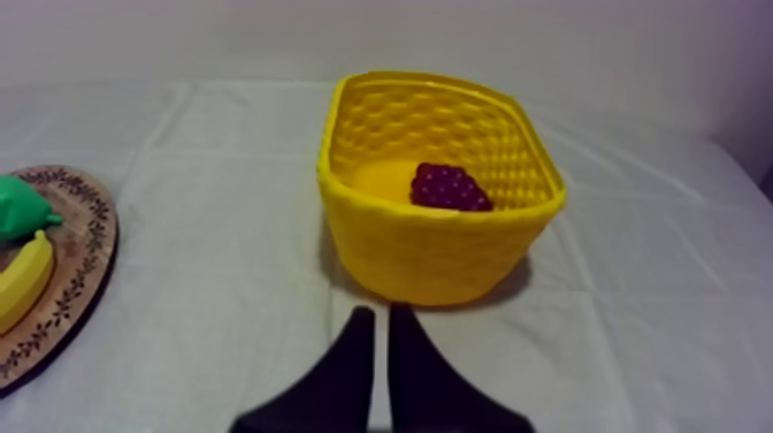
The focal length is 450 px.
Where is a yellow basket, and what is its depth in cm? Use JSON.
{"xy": [437, 248], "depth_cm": 28.2}
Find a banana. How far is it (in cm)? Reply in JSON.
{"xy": [24, 282], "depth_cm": 26.7}
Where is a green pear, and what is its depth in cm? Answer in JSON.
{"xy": [22, 205], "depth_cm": 31.0}
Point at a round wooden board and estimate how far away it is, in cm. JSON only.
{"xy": [79, 271], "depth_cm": 30.5}
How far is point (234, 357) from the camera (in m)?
0.29
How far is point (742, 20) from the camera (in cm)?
57.5
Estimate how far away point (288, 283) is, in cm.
34.5
